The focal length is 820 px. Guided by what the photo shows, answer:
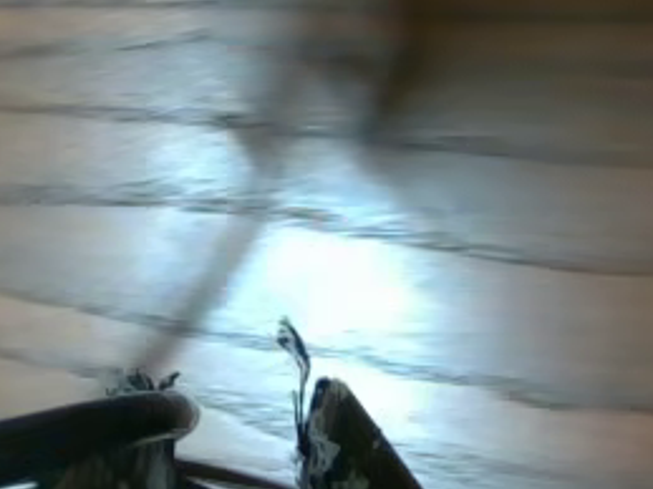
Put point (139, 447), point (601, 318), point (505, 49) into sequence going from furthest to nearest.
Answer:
point (601, 318) > point (505, 49) > point (139, 447)

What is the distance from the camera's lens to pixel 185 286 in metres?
0.129

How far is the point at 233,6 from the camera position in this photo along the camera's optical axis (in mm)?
102

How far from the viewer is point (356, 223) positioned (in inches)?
4.68

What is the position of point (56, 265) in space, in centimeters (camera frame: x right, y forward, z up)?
(-4.4, 13.0, -0.4)

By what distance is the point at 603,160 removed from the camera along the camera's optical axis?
11.0cm

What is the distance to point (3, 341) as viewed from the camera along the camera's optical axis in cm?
14.1

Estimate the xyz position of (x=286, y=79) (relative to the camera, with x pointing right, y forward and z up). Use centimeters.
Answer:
(-0.6, 10.7, 2.2)

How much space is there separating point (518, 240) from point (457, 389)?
29 mm

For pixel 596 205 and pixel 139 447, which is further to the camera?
pixel 596 205

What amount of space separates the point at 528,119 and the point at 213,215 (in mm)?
46

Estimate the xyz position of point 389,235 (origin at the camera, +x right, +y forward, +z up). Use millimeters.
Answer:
(9, 119, 1)

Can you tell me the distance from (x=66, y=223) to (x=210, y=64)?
37 millimetres

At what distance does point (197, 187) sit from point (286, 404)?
1.71 inches

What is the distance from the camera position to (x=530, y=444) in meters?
0.139

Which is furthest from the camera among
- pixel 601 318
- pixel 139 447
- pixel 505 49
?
pixel 601 318

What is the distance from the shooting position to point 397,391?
5.37 inches

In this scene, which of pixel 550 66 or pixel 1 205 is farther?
pixel 1 205

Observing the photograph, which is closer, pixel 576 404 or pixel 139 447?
pixel 139 447

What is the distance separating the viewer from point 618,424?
13.5 centimetres

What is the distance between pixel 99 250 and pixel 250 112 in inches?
1.41

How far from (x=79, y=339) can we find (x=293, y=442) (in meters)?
0.041

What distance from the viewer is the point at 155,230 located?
12.3 cm
